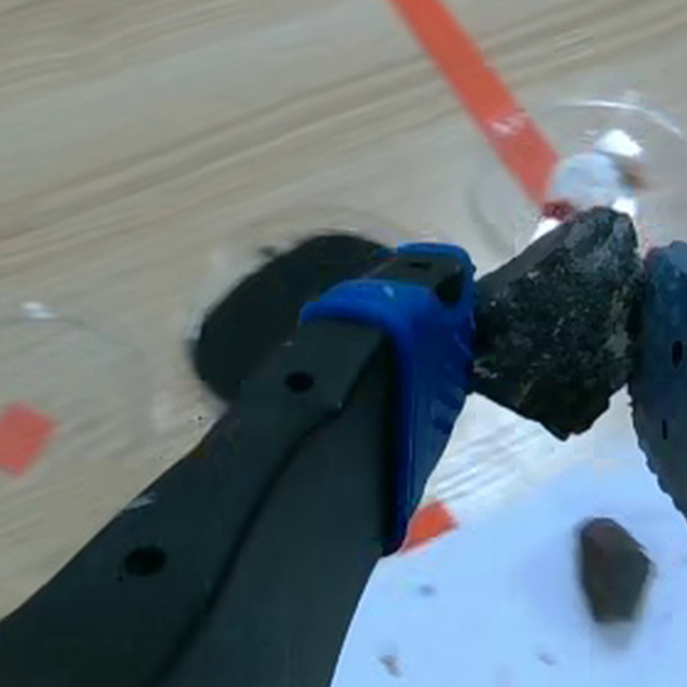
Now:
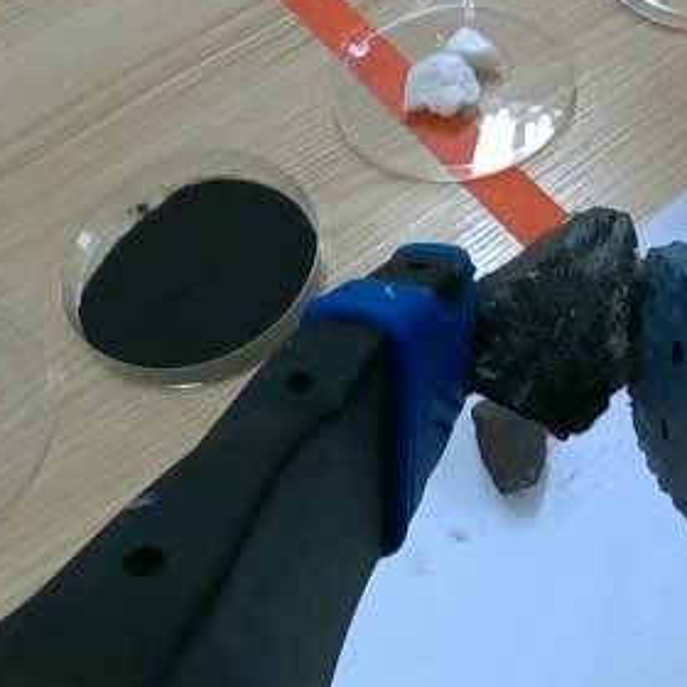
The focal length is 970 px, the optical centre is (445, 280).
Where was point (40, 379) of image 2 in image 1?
[145, 407]
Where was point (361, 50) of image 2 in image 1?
[508, 130]
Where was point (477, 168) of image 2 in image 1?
hidden
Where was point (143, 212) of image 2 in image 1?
[270, 255]
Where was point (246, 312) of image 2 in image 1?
hidden
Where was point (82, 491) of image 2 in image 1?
hidden
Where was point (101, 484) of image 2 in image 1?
hidden
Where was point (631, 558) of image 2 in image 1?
out of view
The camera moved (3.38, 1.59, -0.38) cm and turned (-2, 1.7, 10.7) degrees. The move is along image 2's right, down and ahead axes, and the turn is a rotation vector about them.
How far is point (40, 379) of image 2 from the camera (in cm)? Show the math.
In image 1: (145, 407)
Lens distortion: small
Corrected for the turn = (145, 407) rotated by (2, -1.7, -10.7) degrees = (141, 430)
Shift in x = 141 - 40 = 101 px
Pixels from centre = 141 - 445 = -304 px
Depth = (focal length · move right - pixels from centre · move ahead) / shift = (970 · 3.38 - (-304) · (-0.38)) / 101 = (3278.6 - 115.52) / 101 = 3163.08 / 101 = 31.3 cm
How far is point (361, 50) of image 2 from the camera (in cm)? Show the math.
In image 1: (508, 130)
Lens distortion: small
Corrected for the turn = (508, 130) rotated by (2, -1.7, -10.7) degrees = (447, 89)
Shift in x = 447 - 361 = 86 px
Pixels from centre = 447 - 445 = 2 px
Depth = (focal length · move right - pixels from centre · move ahead) / shift = (970 · 3.38 - 2 · (-0.38)) / 86 = (3278.6 - (-0.76)) / 86 = 3279.36 / 86 = 38.1 cm
